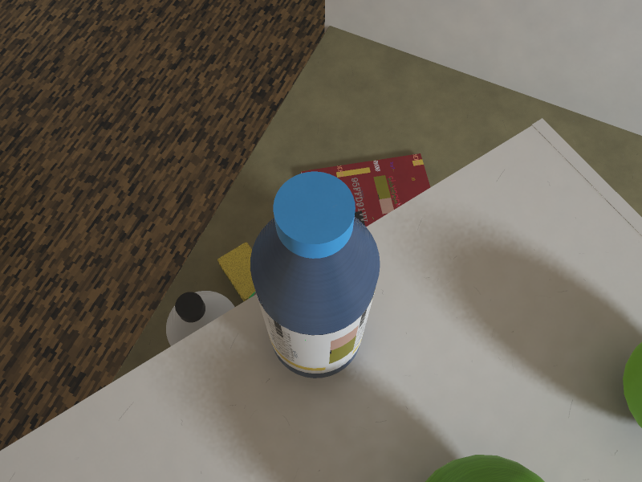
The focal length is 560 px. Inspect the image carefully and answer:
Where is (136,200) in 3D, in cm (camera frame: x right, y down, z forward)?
(-58.4, -12.9, 178.9)

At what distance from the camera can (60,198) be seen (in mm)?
1792

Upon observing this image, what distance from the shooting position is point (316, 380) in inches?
13.79

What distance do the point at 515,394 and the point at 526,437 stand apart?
2.5 centimetres

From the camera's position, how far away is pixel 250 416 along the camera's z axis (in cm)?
34.1

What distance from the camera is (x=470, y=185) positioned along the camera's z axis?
16.06 inches

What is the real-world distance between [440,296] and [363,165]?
67.9cm

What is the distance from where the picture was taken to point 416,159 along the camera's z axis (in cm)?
103.4

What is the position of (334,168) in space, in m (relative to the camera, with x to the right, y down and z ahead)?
(0.024, -0.132, 1.026)

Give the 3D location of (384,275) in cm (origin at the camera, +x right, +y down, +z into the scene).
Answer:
(4.3, 2.3, 37.9)

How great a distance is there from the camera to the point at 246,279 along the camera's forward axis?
92.1 cm

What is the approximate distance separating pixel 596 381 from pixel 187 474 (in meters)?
0.255

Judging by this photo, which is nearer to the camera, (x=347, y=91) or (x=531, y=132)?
(x=531, y=132)

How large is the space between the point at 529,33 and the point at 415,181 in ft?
1.071

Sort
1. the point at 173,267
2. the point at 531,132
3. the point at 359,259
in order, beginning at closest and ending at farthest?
1. the point at 359,259
2. the point at 531,132
3. the point at 173,267

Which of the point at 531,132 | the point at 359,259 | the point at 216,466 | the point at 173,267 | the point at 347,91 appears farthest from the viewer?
the point at 173,267

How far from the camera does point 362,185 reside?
3.318 ft

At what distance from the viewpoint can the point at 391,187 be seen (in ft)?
3.312

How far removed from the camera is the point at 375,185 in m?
1.011

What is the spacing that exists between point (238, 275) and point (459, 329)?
603 mm

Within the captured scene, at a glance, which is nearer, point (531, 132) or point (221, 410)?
point (221, 410)

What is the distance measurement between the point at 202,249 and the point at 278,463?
68.1 cm

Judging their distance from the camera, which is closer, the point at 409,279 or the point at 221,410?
the point at 221,410
